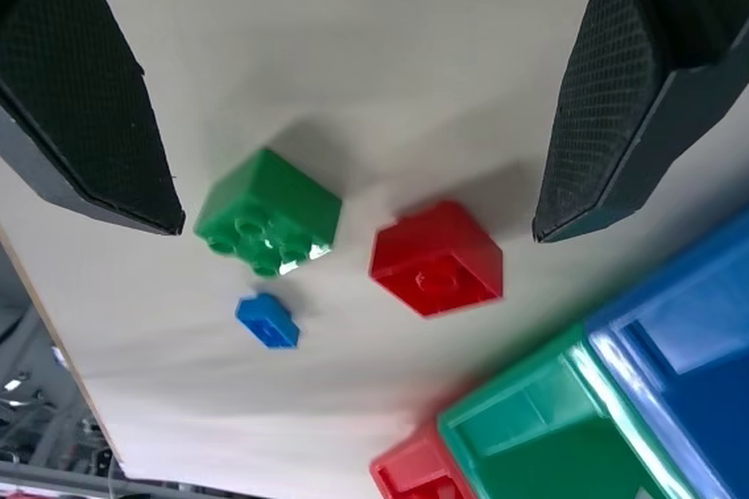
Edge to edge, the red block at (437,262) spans 1.7in.
